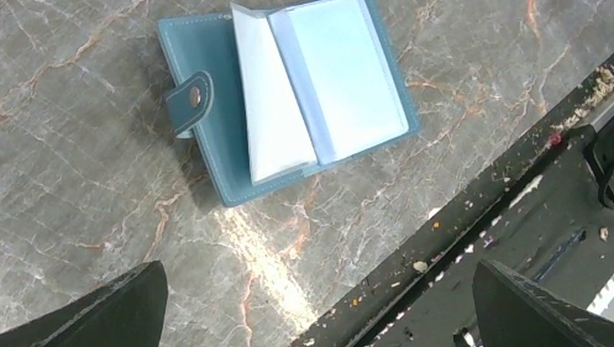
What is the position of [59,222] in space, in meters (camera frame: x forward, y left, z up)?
(0.274, 0.125, -0.025)

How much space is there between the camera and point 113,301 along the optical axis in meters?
0.112

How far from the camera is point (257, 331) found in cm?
30.9

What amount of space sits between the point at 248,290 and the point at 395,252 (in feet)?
0.350

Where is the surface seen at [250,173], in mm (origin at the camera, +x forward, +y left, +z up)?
(291, 30, 0)

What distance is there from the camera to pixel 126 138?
11.54 inches

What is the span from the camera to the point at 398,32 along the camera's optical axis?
37.6 centimetres

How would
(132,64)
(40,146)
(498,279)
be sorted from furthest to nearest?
1. (132,64)
2. (40,146)
3. (498,279)

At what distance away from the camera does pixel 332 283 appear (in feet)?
1.090

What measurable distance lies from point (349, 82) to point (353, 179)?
0.203 ft

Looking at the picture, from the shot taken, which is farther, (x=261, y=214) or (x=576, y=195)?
(x=576, y=195)

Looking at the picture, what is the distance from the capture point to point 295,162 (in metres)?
0.312

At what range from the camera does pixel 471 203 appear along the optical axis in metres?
0.393

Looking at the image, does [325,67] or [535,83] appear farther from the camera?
[535,83]

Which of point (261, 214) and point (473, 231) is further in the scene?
point (473, 231)

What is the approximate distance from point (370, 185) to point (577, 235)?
19.4 cm

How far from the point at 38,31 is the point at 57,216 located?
0.096 meters

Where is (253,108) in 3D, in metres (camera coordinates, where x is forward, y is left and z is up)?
(0.284, 0.028, 0.034)

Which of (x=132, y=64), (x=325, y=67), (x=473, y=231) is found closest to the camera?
(x=132, y=64)

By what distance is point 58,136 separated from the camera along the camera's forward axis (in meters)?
0.280

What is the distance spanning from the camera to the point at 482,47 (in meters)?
0.407

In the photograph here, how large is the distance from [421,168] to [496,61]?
0.113 m

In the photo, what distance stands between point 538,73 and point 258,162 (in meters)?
0.267
